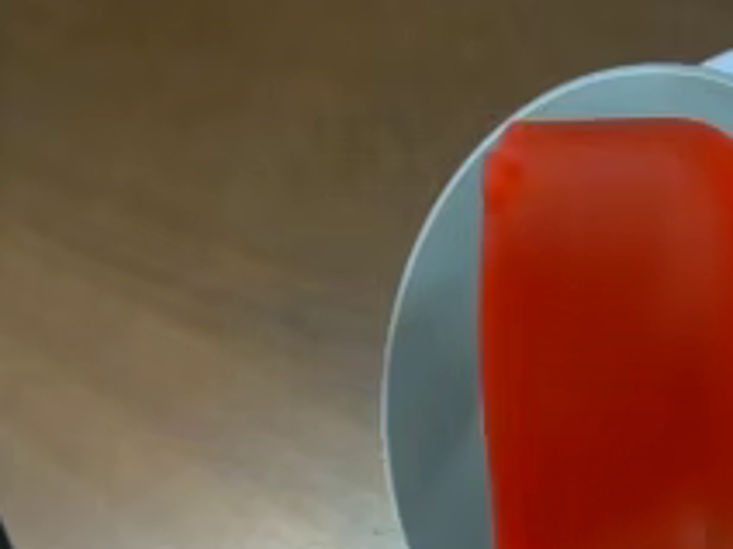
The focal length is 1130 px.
Operator: which one is more distant the spot at (160, 105) or the spot at (5, 422)
Reply in plain English.
Robot: I think the spot at (5, 422).
Operator: What's the camera's distance to the spot at (223, 88) (mm)? Reply in plain English.
Robot: About 444 mm from the camera.
Operator: Straight-line distance, the spot at (250, 119) to the spot at (240, 443) (mm)? Reply in plain English.
Robot: 120 mm or so.
